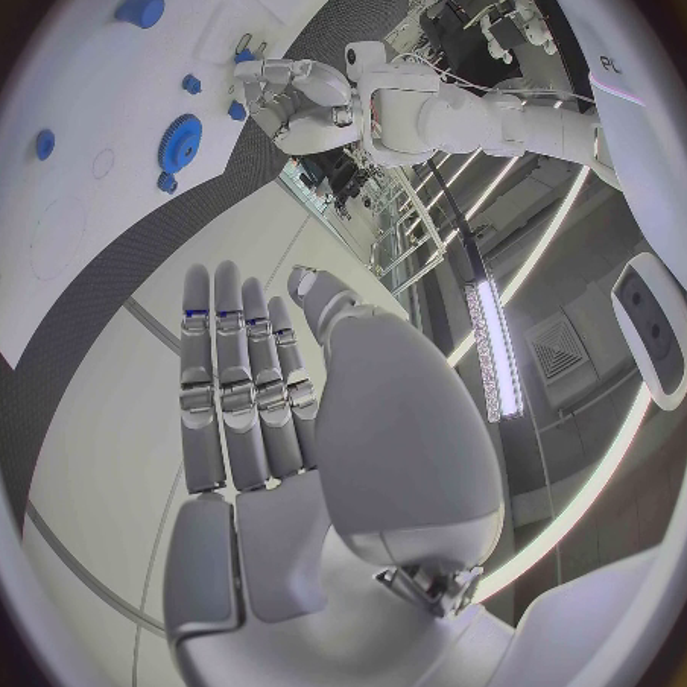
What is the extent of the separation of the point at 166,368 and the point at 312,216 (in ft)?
3.722

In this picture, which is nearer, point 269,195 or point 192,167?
point 192,167

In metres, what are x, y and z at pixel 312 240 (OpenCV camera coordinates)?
(-0.201, -0.535, 1.273)

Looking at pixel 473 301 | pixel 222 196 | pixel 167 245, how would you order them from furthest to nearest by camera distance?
pixel 473 301 → pixel 222 196 → pixel 167 245

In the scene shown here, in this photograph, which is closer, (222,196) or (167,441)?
(222,196)

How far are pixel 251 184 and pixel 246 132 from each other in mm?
233

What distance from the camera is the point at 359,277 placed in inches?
51.41

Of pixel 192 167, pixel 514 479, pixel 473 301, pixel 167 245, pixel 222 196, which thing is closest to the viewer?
pixel 192 167

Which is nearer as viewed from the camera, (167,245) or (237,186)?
(167,245)

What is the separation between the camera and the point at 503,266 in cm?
239.4

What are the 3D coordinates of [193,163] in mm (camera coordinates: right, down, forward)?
(-204, -199, 196)

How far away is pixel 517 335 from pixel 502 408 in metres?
2.229

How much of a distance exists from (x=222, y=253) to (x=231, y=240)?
77mm

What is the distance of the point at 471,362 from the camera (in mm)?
2407

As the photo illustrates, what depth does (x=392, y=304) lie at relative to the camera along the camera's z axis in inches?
54.37

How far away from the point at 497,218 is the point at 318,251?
326.6cm

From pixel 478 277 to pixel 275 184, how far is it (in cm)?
111.0

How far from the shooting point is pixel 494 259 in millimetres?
2630

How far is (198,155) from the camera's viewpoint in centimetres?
19.4

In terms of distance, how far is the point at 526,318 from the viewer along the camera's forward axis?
191.0 cm

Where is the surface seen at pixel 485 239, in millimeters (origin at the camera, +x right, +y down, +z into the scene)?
(2366, -1395, 2803)

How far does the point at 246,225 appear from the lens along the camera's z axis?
3.478 ft

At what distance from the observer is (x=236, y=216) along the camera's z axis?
1000 millimetres
